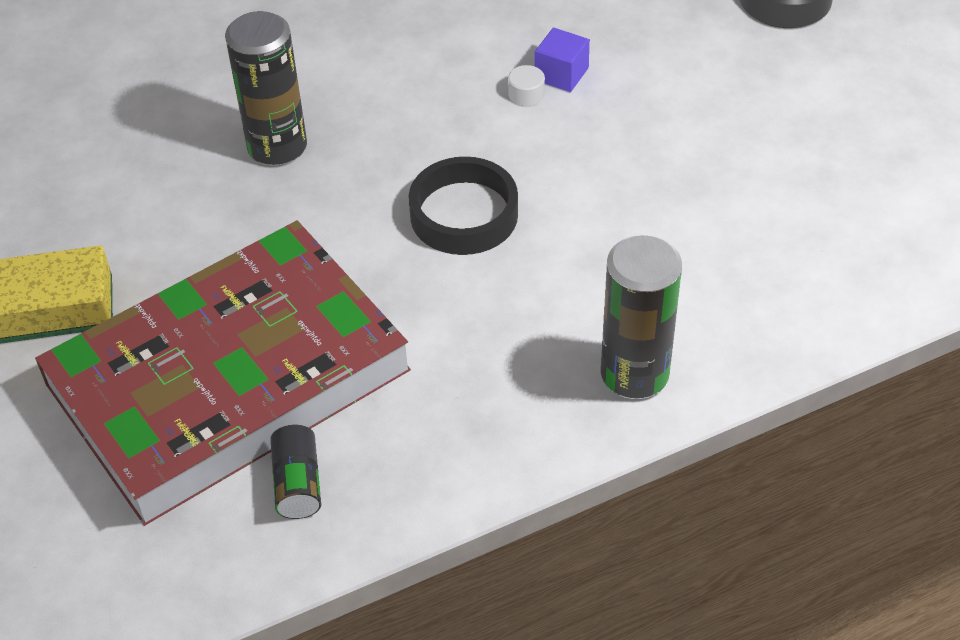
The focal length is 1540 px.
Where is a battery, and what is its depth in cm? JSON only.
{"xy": [295, 472], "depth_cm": 109.8}
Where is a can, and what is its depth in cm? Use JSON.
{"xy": [267, 87], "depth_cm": 126.9}
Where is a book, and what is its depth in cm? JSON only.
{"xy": [222, 368], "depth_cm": 115.6}
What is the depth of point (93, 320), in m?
1.219
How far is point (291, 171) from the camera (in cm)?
133.8
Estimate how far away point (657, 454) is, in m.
1.140
